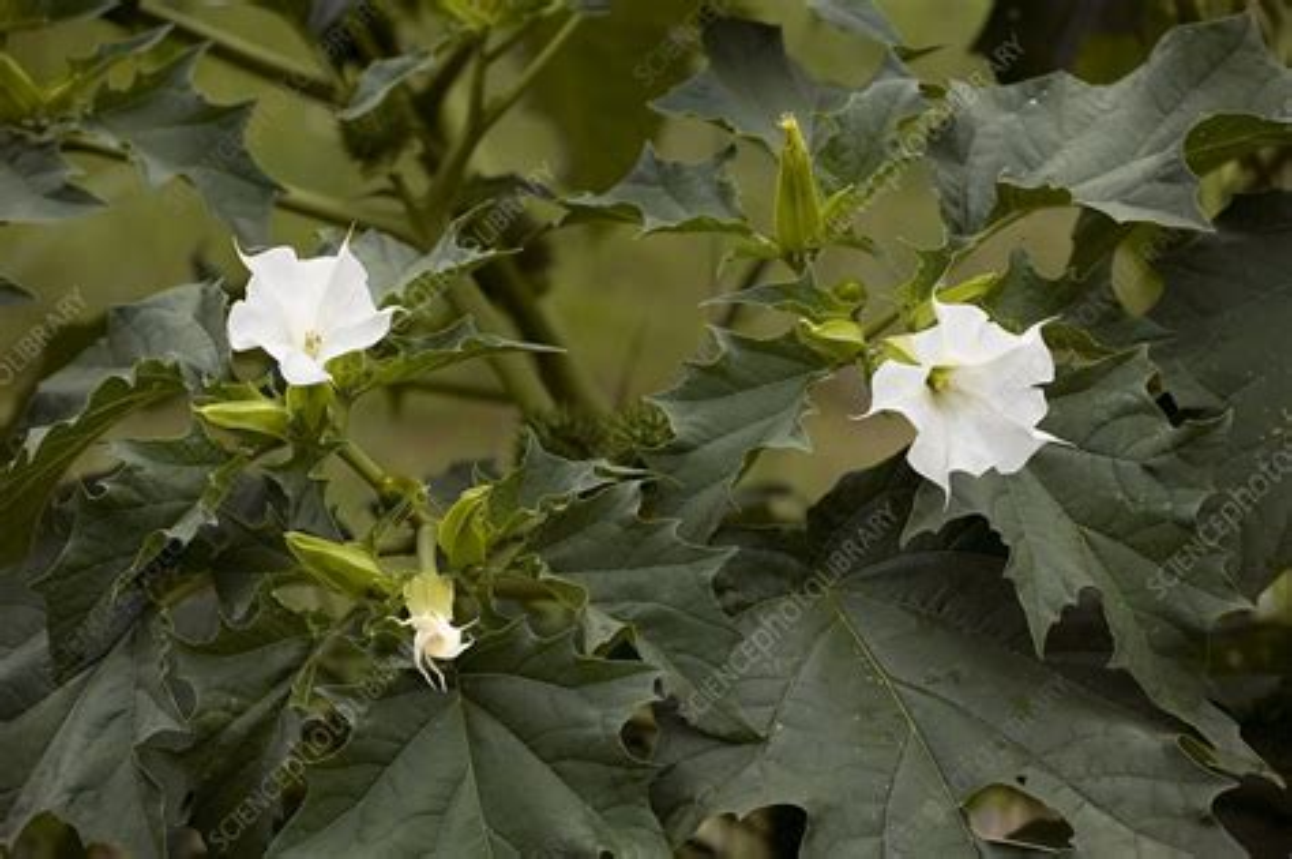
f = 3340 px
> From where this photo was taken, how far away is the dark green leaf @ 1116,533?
101.3 cm
